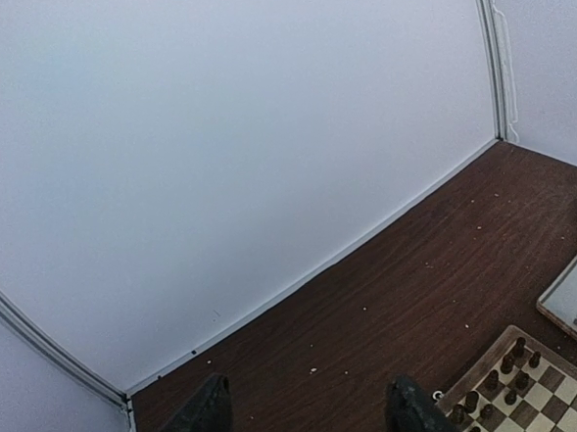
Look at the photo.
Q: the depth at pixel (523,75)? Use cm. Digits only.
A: 64.3
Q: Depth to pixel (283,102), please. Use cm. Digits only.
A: 52.4
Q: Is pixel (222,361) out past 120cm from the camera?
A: Nope.
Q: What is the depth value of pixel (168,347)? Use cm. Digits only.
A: 60.3
